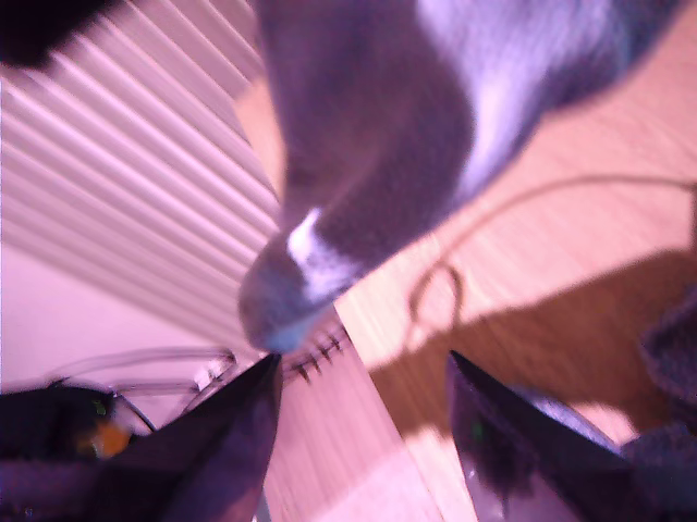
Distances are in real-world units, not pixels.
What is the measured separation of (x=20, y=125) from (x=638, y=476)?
79.0cm

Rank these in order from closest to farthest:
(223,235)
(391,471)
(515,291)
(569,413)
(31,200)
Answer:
(569,413) → (515,291) → (31,200) → (223,235) → (391,471)

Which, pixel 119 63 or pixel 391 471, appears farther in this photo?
pixel 391 471

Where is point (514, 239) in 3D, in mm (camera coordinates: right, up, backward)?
(121, 18, -377)

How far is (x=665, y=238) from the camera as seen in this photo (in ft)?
1.03

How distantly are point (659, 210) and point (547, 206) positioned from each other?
0.07 metres

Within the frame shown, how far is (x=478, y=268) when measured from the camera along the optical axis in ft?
1.26

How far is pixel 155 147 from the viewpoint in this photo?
74.2cm

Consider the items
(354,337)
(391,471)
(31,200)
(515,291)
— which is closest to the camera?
(515,291)

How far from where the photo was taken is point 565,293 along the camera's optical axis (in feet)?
1.10

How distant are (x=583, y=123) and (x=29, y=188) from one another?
73.7 cm

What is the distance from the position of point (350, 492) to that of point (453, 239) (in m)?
0.95

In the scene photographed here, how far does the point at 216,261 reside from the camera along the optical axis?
37.32 inches

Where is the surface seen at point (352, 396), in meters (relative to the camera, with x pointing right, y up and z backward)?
(-0.009, -0.345, -1.282)

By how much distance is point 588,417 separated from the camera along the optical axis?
29.2 centimetres

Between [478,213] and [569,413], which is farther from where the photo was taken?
[478,213]

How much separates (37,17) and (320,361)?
4.440 feet

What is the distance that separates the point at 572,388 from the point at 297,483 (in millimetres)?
1123

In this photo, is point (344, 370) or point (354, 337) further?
point (344, 370)

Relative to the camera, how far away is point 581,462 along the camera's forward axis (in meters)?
0.08

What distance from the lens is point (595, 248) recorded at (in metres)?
0.34

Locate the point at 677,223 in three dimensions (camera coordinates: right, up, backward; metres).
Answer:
(0.204, 0.026, -0.314)

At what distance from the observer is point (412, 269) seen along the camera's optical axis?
1.388ft
